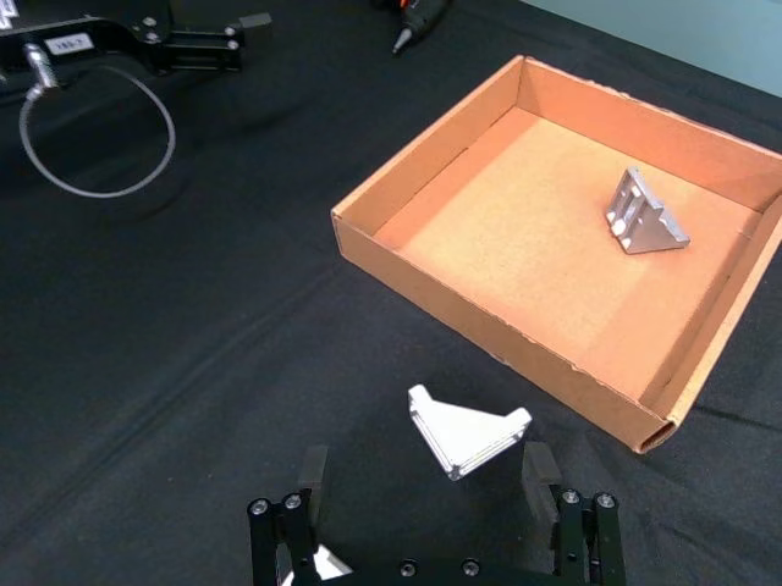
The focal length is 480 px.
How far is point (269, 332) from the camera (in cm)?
27.7
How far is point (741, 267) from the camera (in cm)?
26.9
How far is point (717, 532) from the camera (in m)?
0.212
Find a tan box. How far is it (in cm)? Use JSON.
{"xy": [482, 225], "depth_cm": 31.3}
